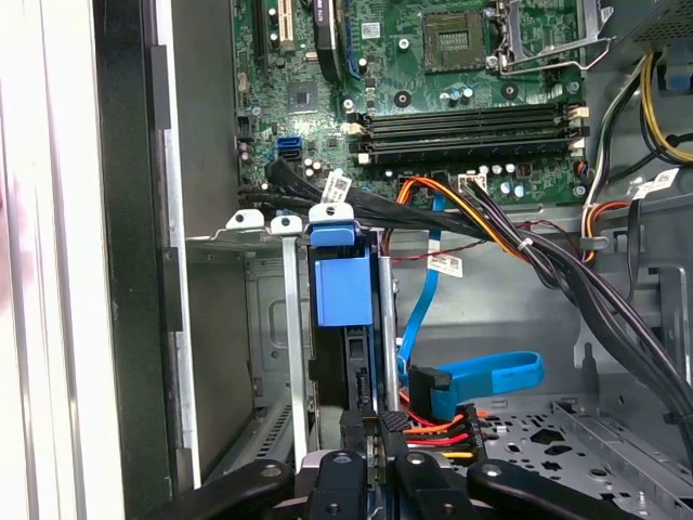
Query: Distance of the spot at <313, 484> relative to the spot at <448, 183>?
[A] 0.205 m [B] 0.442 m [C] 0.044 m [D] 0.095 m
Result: [A] 0.205 m
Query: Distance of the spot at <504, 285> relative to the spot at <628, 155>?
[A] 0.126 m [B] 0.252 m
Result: [A] 0.126 m
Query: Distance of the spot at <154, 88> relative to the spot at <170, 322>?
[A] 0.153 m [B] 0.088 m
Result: [B] 0.088 m
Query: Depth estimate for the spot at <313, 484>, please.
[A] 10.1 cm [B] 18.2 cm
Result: [A] 10.1 cm
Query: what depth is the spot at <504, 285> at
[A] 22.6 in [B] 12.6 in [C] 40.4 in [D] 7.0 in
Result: [B] 12.6 in
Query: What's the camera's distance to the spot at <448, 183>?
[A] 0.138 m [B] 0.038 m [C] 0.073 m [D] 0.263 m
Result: [D] 0.263 m
